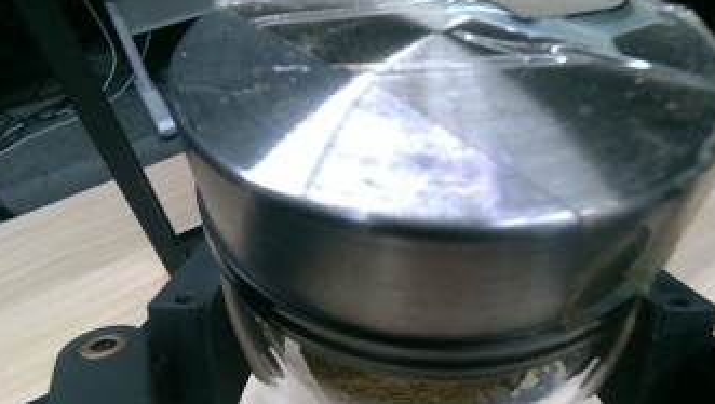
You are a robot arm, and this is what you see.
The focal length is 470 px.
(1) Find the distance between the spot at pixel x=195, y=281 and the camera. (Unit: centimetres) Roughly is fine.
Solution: about 8 centimetres
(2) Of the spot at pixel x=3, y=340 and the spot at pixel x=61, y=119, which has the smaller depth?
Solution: the spot at pixel x=3, y=340
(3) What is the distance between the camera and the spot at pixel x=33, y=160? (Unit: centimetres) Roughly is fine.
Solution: about 174 centimetres
